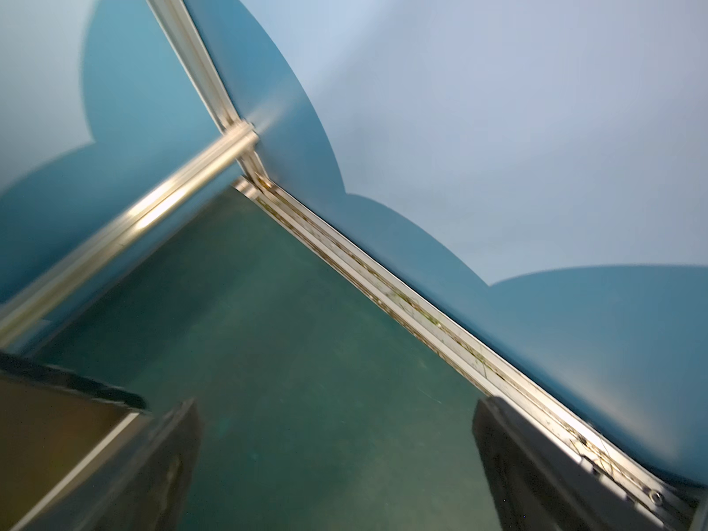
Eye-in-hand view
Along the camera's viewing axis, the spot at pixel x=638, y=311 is 216 millimetres out.
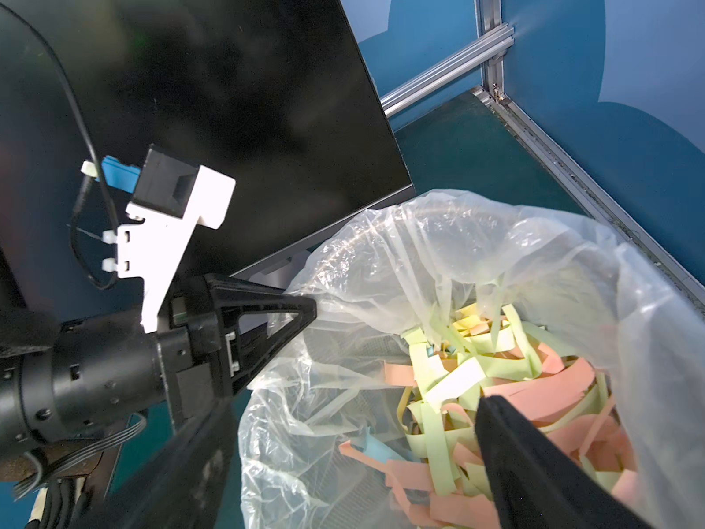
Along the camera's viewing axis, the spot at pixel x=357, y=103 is 264 millimetres out.
